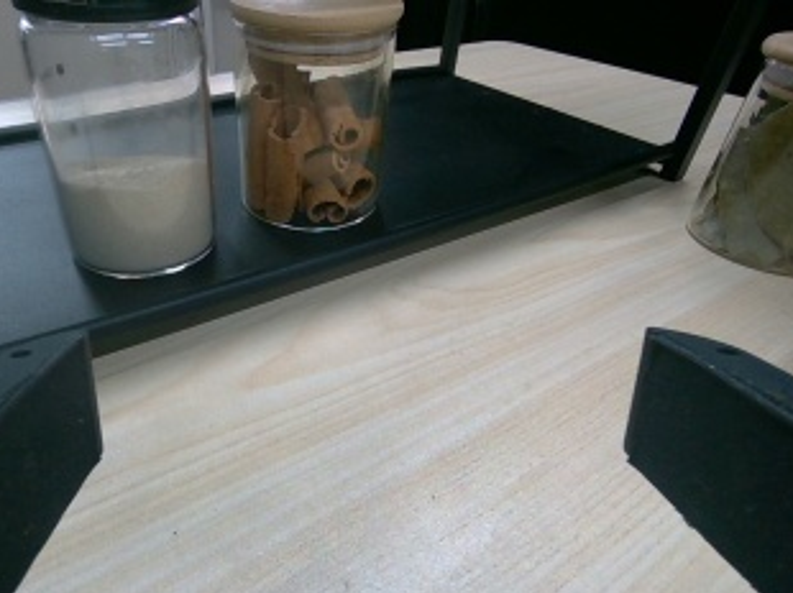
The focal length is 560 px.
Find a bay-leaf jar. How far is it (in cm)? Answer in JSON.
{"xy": [786, 159], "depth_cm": 22.8}
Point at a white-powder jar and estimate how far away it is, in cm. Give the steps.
Position in the image: (121, 136)
Opposite edges: (44, 143), (207, 125)
Apparent size = √((207 - 44)² + (143 - 125)²) = 164 px
Actual size ≈ 5.4 cm
Distance = focal length · actual size / apparent size = 560 · 5.4 / 164 = 18.4 cm
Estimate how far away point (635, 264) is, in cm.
24.8
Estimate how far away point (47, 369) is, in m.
0.077
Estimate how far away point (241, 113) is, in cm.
24.0
